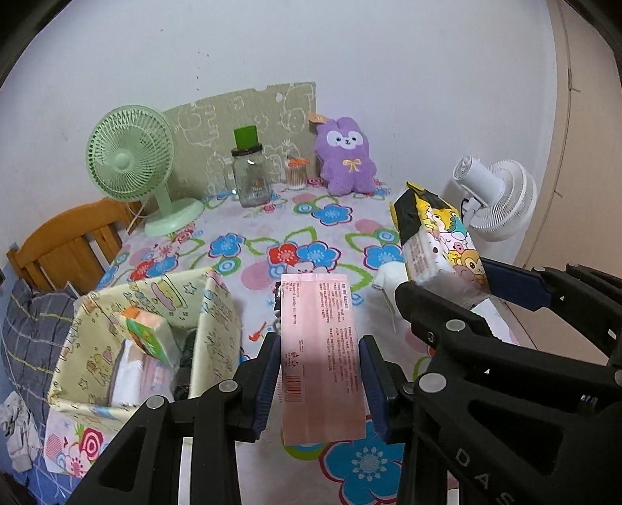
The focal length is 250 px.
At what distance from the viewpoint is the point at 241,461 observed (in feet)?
0.520

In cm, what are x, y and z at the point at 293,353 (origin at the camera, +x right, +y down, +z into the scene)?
(-0.8, 4.7, 11.0)

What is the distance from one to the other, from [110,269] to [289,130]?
22.02 inches

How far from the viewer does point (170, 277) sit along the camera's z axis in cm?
22.8

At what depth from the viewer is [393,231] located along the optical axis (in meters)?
0.436

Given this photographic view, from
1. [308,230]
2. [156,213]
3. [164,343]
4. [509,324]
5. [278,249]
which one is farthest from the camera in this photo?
[509,324]

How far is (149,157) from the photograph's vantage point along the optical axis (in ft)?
1.256

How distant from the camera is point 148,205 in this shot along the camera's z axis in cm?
63.5

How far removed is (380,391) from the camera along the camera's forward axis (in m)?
0.068

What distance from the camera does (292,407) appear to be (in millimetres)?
94

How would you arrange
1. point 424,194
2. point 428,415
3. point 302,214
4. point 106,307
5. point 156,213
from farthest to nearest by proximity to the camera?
point 156,213, point 302,214, point 106,307, point 424,194, point 428,415

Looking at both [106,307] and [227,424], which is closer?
[227,424]

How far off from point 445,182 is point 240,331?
80.7 cm

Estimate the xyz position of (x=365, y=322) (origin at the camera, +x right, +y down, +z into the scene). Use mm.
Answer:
(65, 82, 282)

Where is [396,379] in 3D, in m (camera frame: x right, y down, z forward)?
(0.029, 0.043, 0.073)

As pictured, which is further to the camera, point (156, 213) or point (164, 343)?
point (156, 213)

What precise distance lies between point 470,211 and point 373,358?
2.446 feet

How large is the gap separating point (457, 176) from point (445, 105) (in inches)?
9.41

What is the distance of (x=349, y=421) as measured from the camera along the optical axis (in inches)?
3.64

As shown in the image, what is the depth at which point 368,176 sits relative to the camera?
22.14 inches

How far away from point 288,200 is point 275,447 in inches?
19.77

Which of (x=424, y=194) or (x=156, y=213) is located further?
(x=156, y=213)

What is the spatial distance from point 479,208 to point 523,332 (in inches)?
35.24
